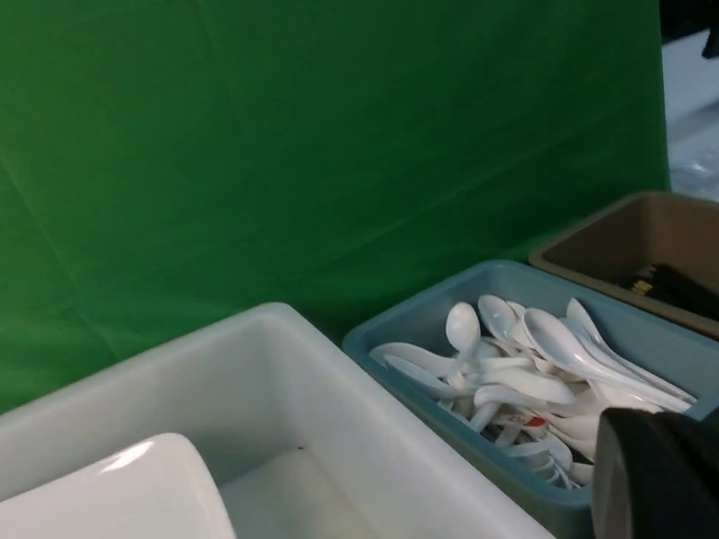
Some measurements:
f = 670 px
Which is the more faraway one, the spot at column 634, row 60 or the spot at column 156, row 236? The spot at column 634, row 60.
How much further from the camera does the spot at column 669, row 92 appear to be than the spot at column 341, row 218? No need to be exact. 809 mm.
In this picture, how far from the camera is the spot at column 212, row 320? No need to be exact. 639 mm.
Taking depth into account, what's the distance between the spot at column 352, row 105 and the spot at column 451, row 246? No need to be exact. 203 mm.
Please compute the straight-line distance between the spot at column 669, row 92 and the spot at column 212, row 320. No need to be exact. 1258 mm.
